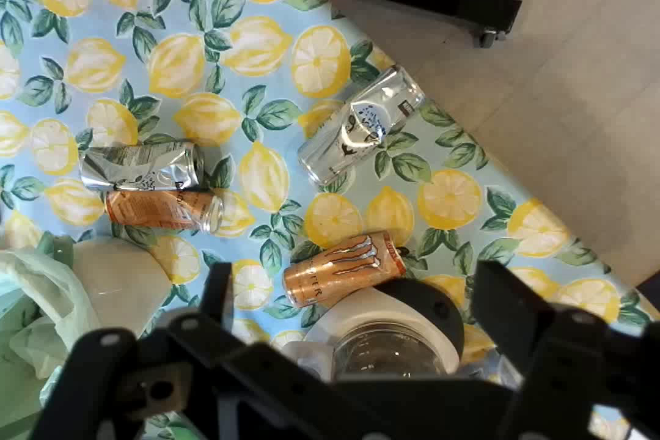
Left/right direction to push the silver can located at column 360, row 124 to the orange can located at column 162, row 209: left.
Vertical direction in the photo, the orange can located at column 162, row 209 to the silver can located at column 360, row 124: up.
